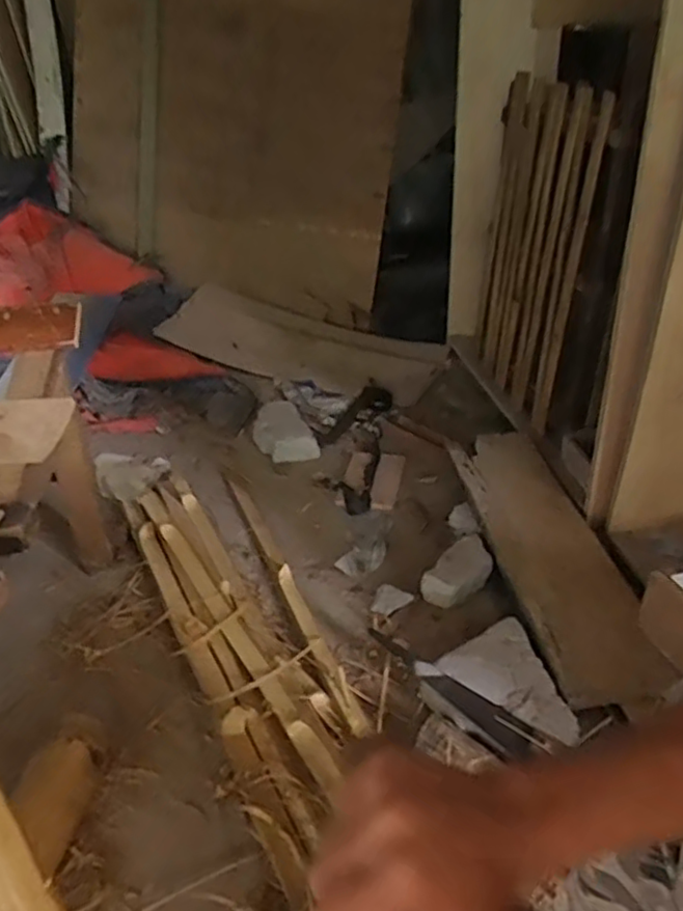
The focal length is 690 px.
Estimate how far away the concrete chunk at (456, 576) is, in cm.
122.9
